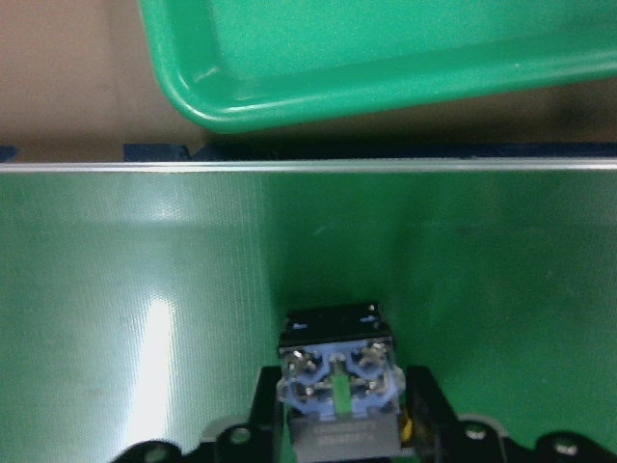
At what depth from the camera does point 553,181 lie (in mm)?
138

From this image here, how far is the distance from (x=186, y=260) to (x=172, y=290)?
0.47 inches

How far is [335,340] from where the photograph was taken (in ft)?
0.44

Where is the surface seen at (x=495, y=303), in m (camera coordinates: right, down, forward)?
(0.061, 0.024, 0.149)

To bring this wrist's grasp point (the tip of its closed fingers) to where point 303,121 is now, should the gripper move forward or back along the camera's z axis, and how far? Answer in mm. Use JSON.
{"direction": "forward", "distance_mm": 19}

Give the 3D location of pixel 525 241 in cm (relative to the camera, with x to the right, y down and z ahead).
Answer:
(6.9, 0.3, 14.4)

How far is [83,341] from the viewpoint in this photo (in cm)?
15.7

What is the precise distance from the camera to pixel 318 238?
0.478 ft

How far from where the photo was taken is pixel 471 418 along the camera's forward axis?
114 mm

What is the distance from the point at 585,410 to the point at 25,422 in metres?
0.20

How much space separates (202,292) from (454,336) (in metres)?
0.09

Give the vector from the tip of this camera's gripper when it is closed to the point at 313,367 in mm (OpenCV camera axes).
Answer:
(-11, -18, -28)

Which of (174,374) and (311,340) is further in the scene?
(174,374)

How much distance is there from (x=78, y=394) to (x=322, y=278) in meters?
0.10

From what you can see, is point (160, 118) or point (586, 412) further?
point (160, 118)

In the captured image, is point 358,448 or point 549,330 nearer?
point 358,448

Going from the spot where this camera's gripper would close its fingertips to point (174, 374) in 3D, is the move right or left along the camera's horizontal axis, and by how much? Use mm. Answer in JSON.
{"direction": "left", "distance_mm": 60}

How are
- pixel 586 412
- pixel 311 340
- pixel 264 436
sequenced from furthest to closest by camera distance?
1. pixel 586 412
2. pixel 311 340
3. pixel 264 436

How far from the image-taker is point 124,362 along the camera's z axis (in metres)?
0.16

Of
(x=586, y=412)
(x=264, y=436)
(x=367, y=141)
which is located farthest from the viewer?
(x=367, y=141)

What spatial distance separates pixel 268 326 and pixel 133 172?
67 millimetres

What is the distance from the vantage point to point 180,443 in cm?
16.5

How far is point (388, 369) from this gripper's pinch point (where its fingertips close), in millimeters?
36

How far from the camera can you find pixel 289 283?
0.15 metres

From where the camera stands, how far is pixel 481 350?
6.04 inches

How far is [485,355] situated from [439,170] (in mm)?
67

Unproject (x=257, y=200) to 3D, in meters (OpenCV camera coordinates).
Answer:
(-0.017, -0.010, 0.143)
